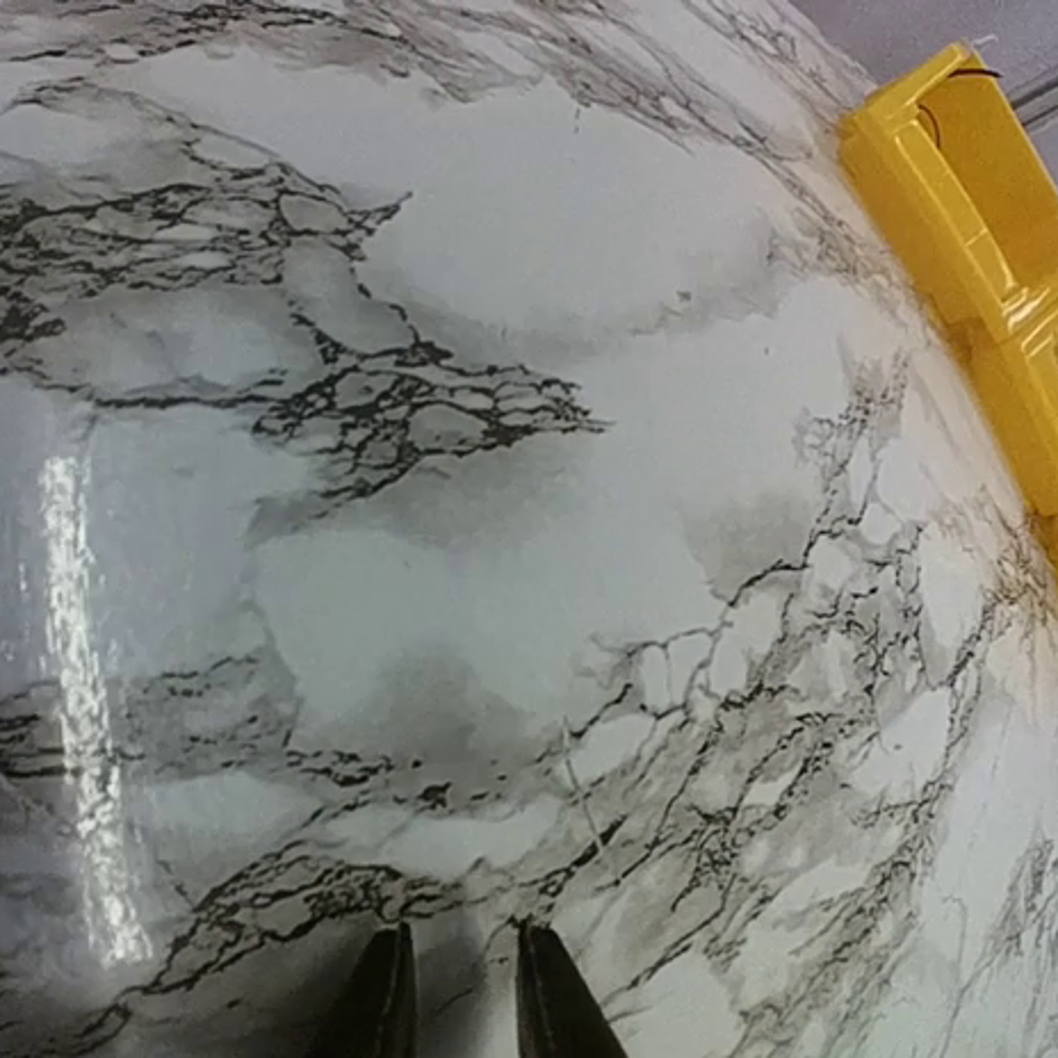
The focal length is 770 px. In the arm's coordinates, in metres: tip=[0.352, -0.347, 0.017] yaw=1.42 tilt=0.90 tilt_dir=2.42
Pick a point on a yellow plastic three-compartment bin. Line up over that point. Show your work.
Yellow plastic three-compartment bin: at (938, 158)
Spot straight below the gripper: (430, 951)
Gap right in the image ≈ 0.227 m
Gap up in the image ≈ 0.261 m
Image right, in the arm's axes = (cos(yaw), sin(yaw)) = (cos(1.42), sin(1.42)) = (0.150, 0.989)
Image up, in the arm's axes = (-sin(yaw), cos(yaw)) = (-0.989, 0.150)
Move = gap right * image right + gap up * image up = 0.227 * (0.150, 0.989) + 0.261 * (-0.989, 0.150) = (-0.224, 0.264) m
New position = tip + move = (0.352, -0.347) + (-0.224, 0.264) = (0.128, -0.083) m
Length of the move = sqrt((-0.224)^2 + 0.264^2) = 0.346 m
Lined up before moving (within 0.02 m)? 0.346 >= 0.02, so no
